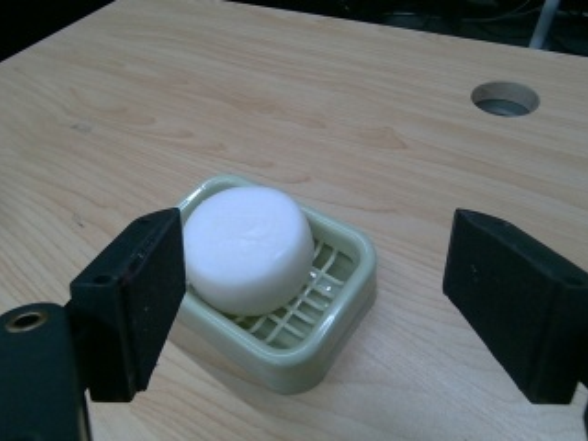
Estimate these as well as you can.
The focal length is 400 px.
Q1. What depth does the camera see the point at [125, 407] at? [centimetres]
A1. 19.7 cm from the camera.

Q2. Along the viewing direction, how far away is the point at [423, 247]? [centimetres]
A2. That's 23.9 cm.

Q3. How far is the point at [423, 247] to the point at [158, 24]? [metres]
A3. Approximately 0.447 m.

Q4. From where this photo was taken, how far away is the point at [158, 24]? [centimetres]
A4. It's roughly 50.0 cm from the lens.

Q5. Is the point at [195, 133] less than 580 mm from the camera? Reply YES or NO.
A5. YES

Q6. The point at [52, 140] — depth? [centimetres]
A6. Maybe 36.3 cm.

